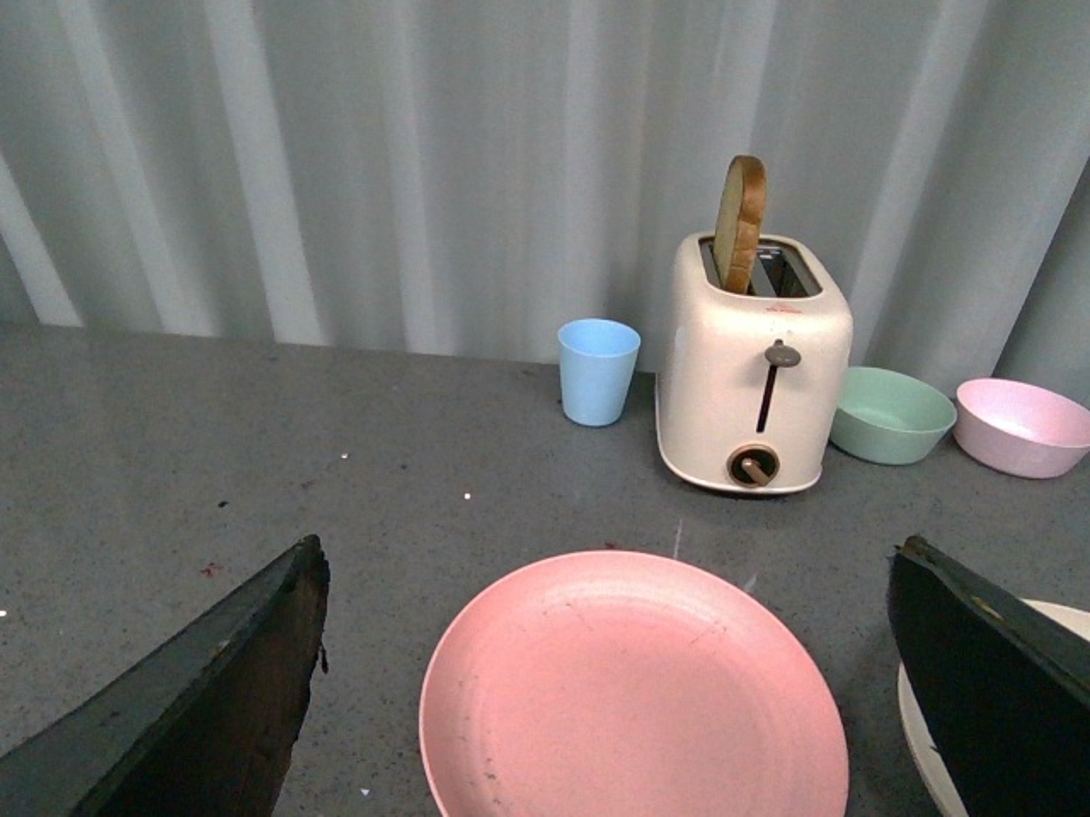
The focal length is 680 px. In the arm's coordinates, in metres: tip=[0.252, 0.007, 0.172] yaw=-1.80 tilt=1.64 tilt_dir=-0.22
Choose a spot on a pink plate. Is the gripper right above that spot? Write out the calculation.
Pink plate: at (634, 690)
Where the gripper would land: below the image
Error right in the image ~ 0.052 m
Error up in the image ~ 0.216 m
Image right, in the arm's axes = (cos(yaw), sin(yaw)) = (cos(-1.80), sin(-1.80)) = (-0.227, -0.974)
Image up, in the arm's axes = (-sin(yaw), cos(yaw)) = (0.974, -0.227)
Move = error right * image right + error up * image up = 0.052 * (-0.227, -0.974) + 0.216 * (0.974, -0.227) = (0.199, -0.100) m
Target = tip + move = (0.252, 0.007) + (0.199, -0.100) = (0.451, -0.093) m
Distance to move = sqrt(0.199**2 + (-0.100)**2) = 0.223 m
Lined up (within 0.02 m)? 0.223 >= 0.02, so no
